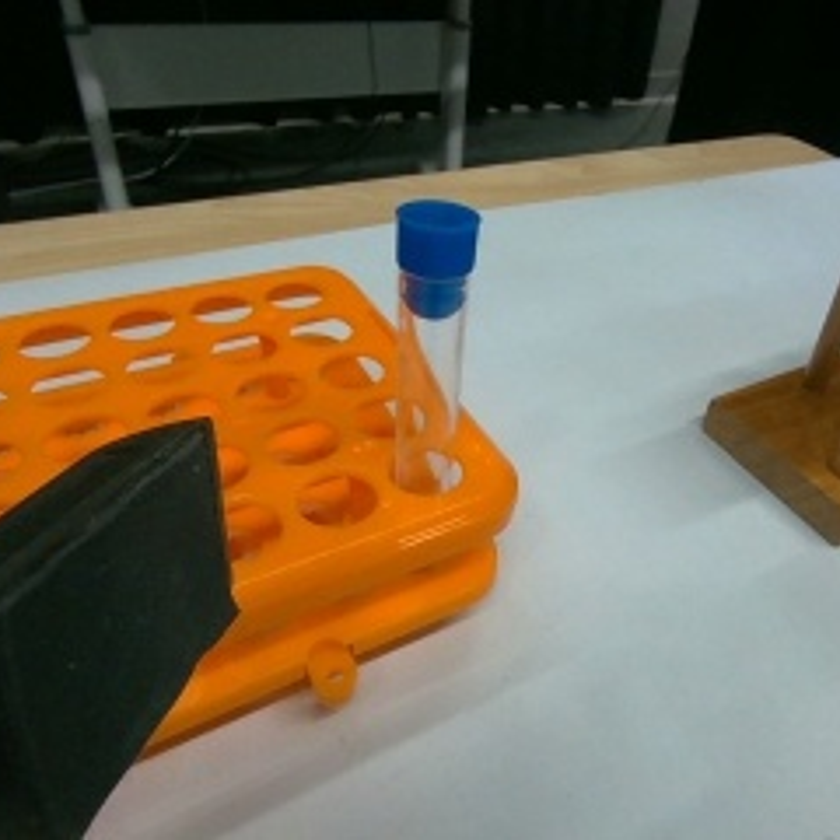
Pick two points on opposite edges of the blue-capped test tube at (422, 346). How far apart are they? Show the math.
Real span ≈ 1.3 cm
Endpoints: (400, 346), (463, 346)
Span in pixels = 463 - 400 = 63 px
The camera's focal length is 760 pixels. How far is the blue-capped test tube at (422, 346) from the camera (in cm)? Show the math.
Depth = focal length · real span / span in pixels = 760 · 1.3 / 63 = 15.7 cm
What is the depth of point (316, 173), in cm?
190.0
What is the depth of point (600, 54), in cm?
240.9
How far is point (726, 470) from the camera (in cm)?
27.4
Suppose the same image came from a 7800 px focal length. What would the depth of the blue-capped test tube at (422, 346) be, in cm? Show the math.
Depth = focal length · real span / span in pixels = 7800 · 1.3 / 63 = 161.0 cm
